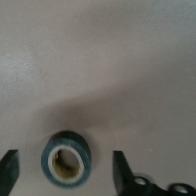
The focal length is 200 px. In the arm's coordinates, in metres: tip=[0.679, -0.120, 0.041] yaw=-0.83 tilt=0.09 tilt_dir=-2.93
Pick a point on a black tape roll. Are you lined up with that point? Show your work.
Black tape roll: pixel (66, 159)
Going straight down, the gripper lands at: (68, 152)
Gap right in the image ≈ -0.003 m
Gap up in the image ≈ -0.019 m
Image right, in the arm's axes = (cos(yaw), sin(yaw)) = (cos(-0.83), sin(-0.83)) = (0.675, -0.738)
Image up, in the arm's axes = (-sin(yaw), cos(yaw)) = (0.738, 0.675)
Move = gap right × image right + gap up × image up = -0.003 × (0.675, -0.738) + (-0.019) × (0.738, 0.675) = (-0.016, -0.011) m
Target = tip + move = (0.679, -0.120) + (-0.016, -0.011) = (0.663, -0.131) m
Length of the move = √((-0.016)² + (-0.011)²) = 0.019 m
Lined up (within 0.02 m)? 0.019 < 0.02, so yes
